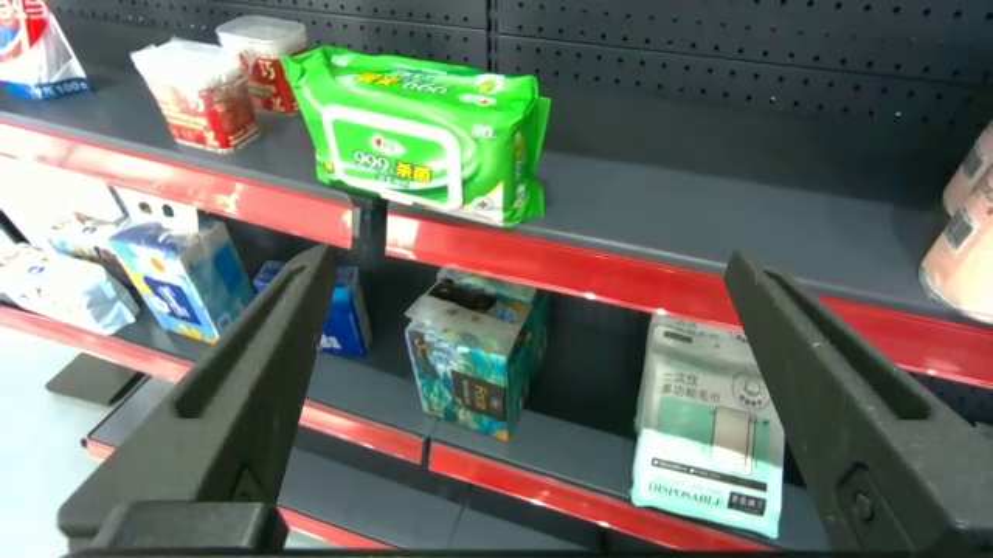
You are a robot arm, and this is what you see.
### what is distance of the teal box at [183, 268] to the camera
approximately 72.5 cm

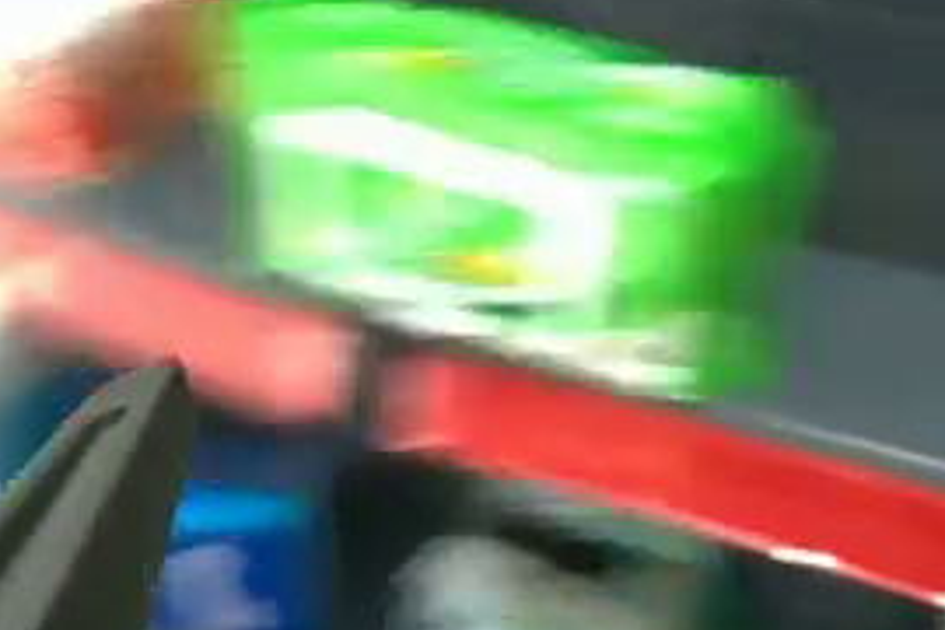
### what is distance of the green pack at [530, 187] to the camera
approximately 37.4 cm

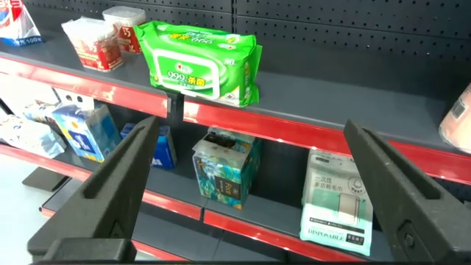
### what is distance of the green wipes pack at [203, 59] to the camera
approximately 35.7 cm

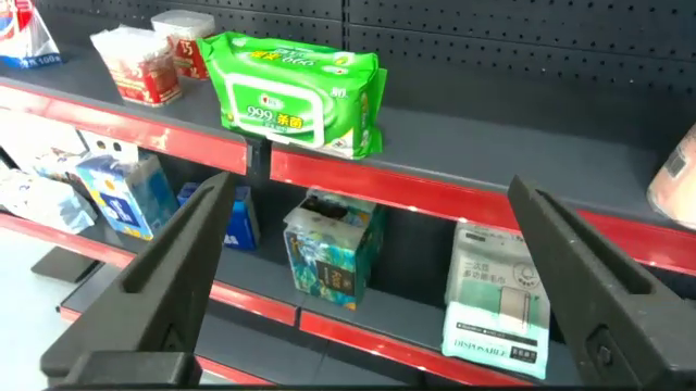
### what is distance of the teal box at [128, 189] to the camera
approximately 72.5 cm

